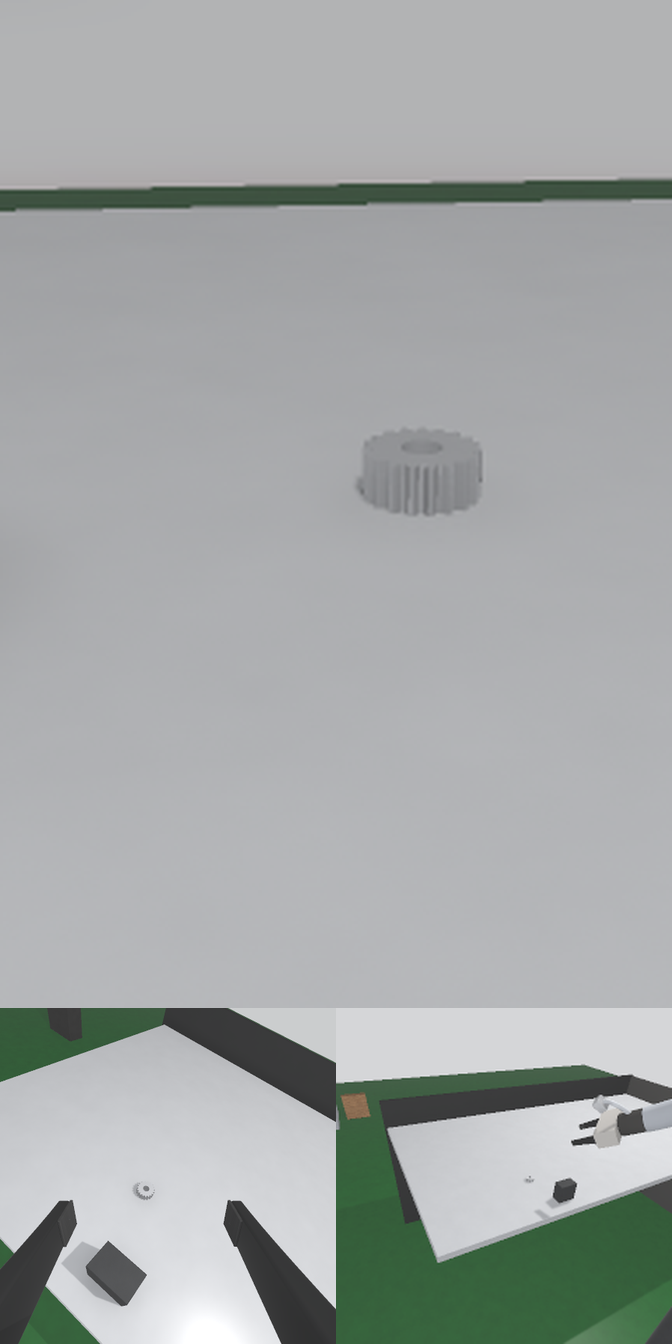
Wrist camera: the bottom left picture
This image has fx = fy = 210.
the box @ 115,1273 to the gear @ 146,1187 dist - 18.9 centimetres.
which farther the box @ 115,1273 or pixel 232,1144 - Pixel 232,1144.
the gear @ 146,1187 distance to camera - 43.2 centimetres.
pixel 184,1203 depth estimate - 45.0 centimetres.
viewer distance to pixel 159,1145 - 51.6 centimetres.
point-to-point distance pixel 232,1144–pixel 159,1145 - 22.1 centimetres.
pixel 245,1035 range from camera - 79.1 centimetres.
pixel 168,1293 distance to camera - 35.3 centimetres.
